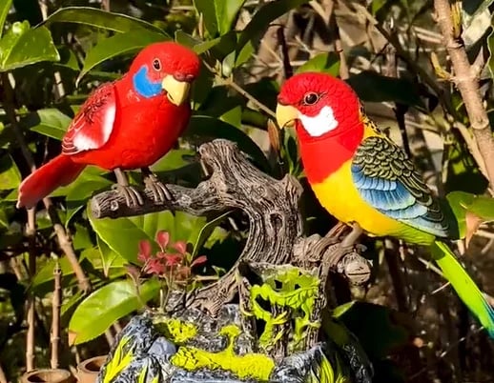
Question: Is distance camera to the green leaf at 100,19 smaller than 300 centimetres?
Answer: Yes

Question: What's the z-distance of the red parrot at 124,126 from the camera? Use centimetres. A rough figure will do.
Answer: 93

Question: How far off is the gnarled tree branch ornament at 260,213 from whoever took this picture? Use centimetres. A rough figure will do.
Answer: 92

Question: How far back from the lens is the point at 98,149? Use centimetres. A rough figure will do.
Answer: 94

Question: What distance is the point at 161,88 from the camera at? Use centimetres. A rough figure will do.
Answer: 92

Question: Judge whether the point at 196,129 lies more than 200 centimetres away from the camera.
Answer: No

